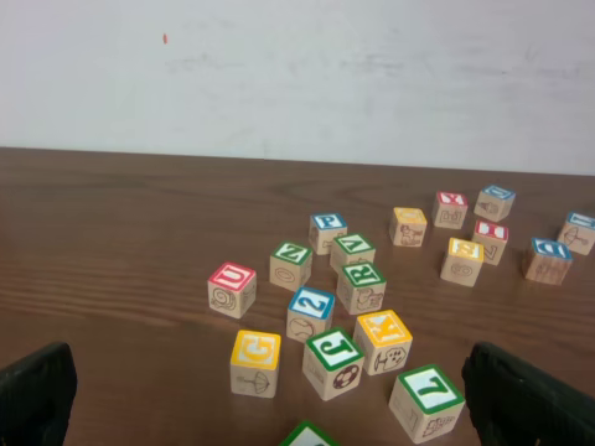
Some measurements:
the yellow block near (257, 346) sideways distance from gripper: 0.6 cm left.
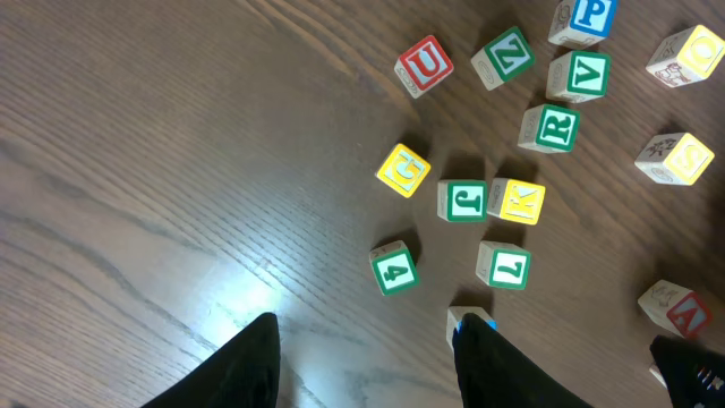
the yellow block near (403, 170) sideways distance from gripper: 2.8 cm right.
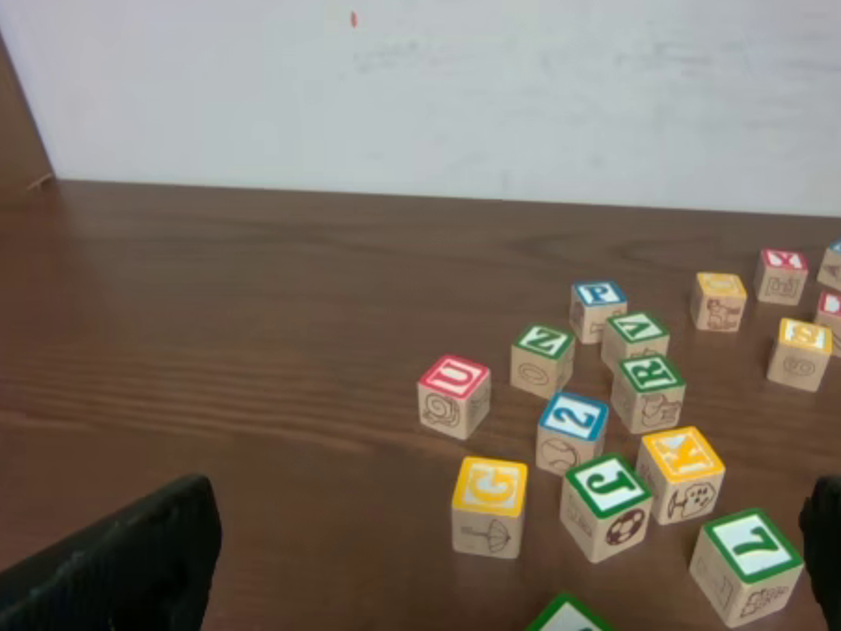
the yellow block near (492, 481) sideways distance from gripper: 0.6 cm left.
